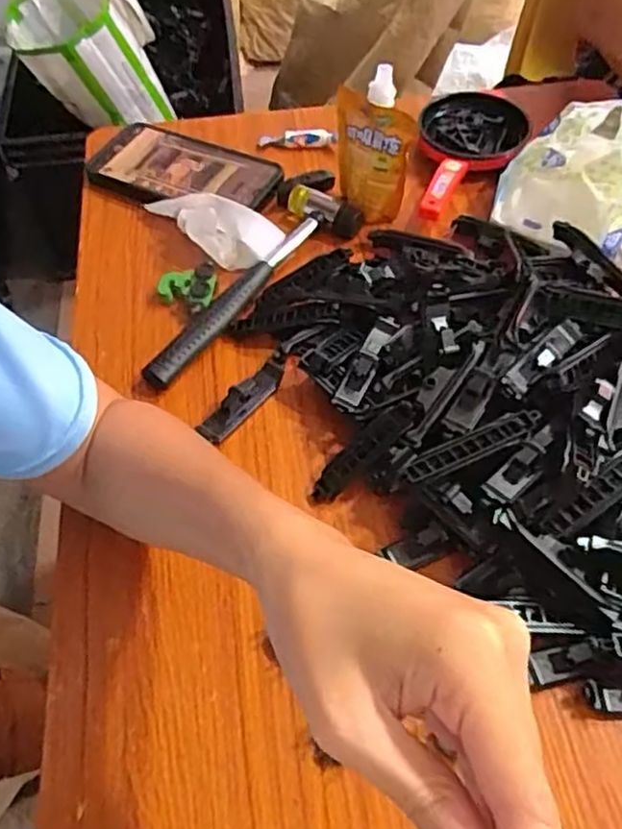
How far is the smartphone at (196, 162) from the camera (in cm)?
60.3
